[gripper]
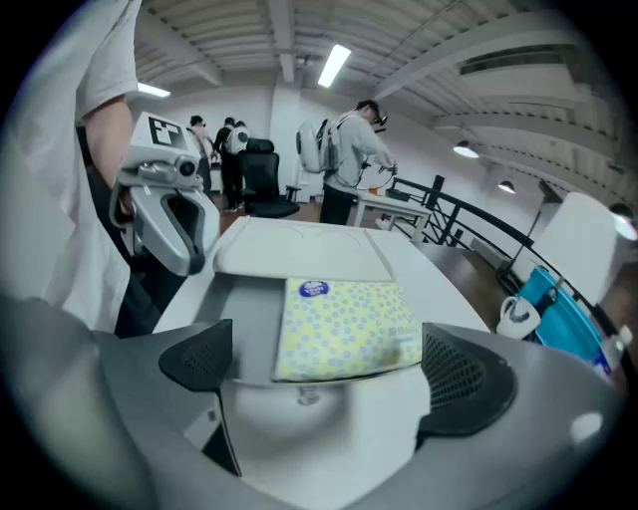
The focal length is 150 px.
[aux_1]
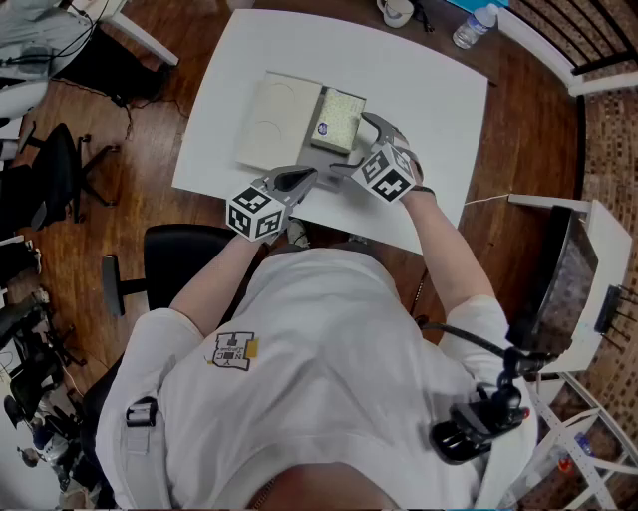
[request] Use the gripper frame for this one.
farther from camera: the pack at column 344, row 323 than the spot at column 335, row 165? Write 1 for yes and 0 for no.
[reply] 0
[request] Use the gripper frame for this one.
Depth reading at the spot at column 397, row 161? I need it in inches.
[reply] 126.8
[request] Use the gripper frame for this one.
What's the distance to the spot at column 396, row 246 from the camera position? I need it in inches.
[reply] 17.9
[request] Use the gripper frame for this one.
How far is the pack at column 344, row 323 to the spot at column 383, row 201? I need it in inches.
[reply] 51.8
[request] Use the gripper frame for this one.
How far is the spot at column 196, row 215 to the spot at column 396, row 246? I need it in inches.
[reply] 19.7
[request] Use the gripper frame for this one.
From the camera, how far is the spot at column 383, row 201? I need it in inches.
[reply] 48.3
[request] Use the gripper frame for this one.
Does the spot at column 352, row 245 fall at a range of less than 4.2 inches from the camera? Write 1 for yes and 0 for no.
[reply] 0
